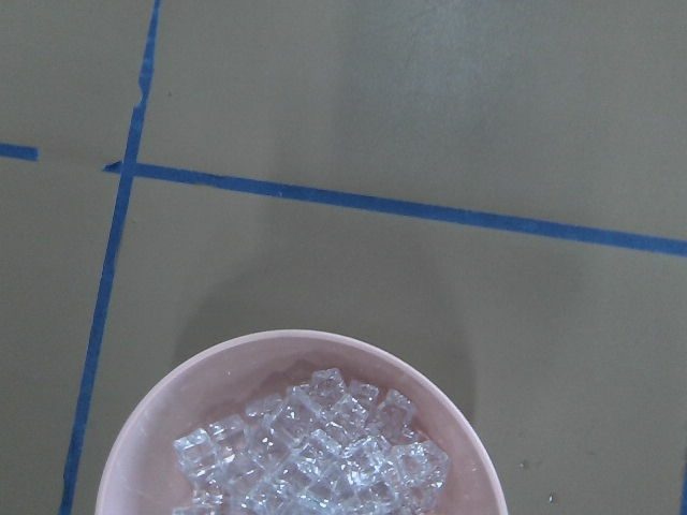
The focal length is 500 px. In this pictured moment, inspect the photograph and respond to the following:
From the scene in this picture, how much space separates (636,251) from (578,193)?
5.2 cm

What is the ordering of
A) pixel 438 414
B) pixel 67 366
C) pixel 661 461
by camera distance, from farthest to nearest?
pixel 67 366 > pixel 661 461 > pixel 438 414

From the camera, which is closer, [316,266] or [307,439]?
[307,439]

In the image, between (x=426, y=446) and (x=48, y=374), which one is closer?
(x=426, y=446)

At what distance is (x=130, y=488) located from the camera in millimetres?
266

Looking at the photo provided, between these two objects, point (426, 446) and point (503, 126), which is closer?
point (426, 446)

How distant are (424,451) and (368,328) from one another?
86 millimetres

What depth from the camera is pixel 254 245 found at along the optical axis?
1.136 feet

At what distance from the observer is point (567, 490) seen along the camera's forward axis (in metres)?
0.317

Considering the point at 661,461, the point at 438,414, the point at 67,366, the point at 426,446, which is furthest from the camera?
the point at 67,366

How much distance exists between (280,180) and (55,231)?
170 mm

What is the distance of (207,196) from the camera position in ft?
1.153

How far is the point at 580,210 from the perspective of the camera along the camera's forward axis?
32.7 cm

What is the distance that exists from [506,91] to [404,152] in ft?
0.261

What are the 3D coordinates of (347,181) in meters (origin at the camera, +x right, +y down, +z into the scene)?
(0.002, -0.051, 0.343)

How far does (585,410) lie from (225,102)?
0.320 m

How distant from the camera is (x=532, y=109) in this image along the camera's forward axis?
0.333 metres

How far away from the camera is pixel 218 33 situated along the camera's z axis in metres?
0.358

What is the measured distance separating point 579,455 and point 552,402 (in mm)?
37

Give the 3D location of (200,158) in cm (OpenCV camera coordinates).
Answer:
(-10.3, -7.0, 35.4)

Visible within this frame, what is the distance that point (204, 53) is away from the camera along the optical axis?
0.358m

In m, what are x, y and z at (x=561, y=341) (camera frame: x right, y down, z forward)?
(0.141, 0.056, 0.323)

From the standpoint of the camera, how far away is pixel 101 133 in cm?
36.2
